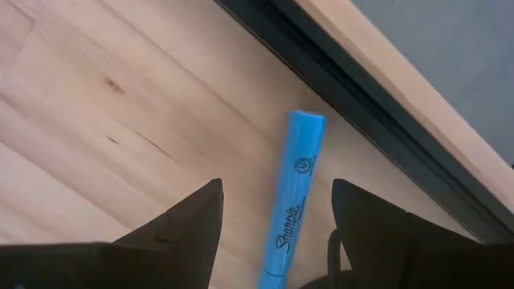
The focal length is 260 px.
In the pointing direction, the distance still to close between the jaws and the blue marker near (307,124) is 23 mm.
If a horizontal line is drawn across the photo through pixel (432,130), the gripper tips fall below it.
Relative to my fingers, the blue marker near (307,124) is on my right.
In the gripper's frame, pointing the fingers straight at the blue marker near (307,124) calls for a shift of 15 mm to the right and 22 mm up.
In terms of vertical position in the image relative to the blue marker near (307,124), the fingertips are further down.
